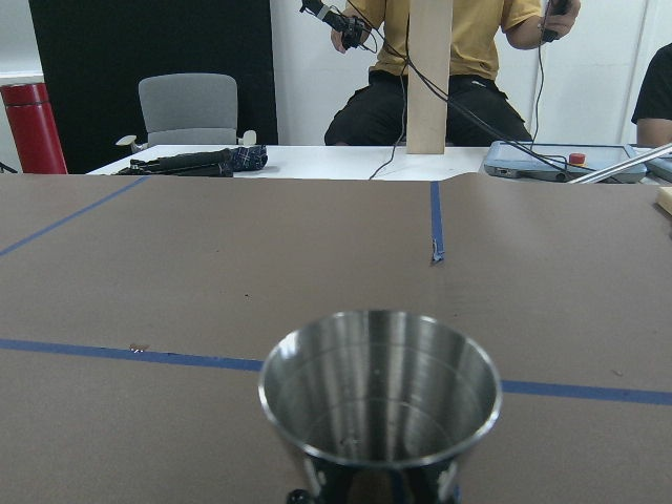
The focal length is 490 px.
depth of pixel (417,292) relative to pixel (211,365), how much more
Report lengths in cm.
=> Roughly 7.4 centimeters.
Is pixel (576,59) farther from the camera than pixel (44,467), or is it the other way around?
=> It would be pixel (576,59).
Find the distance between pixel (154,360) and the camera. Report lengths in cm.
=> Approximately 30.1 centimeters.
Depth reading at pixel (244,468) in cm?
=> About 22.3 centimeters.
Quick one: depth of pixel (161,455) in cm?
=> It's 23.2 centimeters away.
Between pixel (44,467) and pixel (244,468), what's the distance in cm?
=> About 9.4 centimeters, straight-line.
